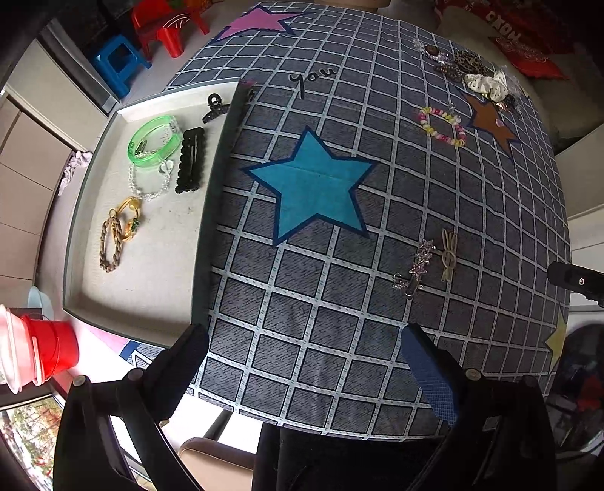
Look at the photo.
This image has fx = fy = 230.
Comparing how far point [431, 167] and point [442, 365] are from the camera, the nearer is point [442, 365].
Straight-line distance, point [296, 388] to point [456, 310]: 17.5 centimetres.
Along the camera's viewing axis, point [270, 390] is 18.5 centimetres out.
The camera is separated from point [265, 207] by 21.2 centimetres.
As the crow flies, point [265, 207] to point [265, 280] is 6.8 centimetres.
